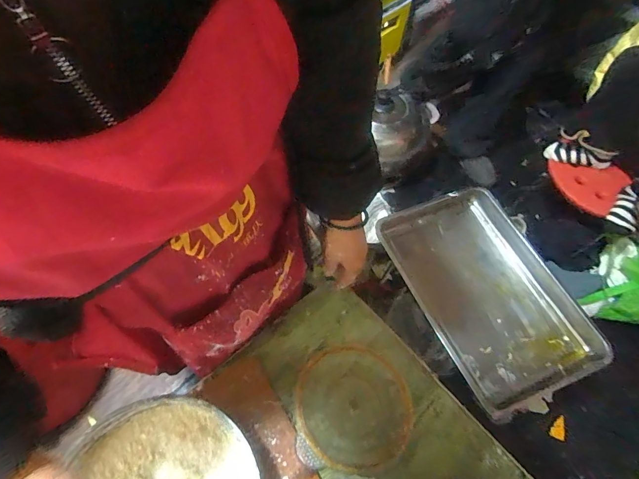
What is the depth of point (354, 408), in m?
0.576
